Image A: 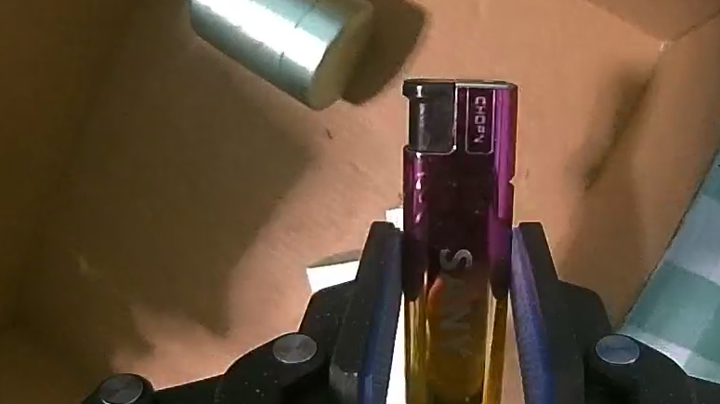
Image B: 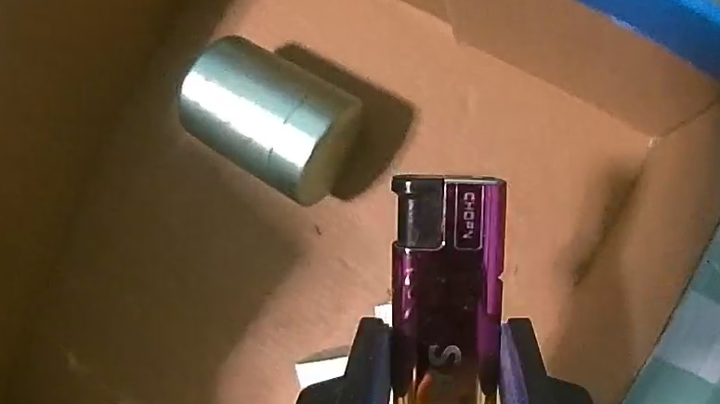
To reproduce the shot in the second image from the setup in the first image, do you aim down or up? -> up
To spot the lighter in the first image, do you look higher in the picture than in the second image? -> yes
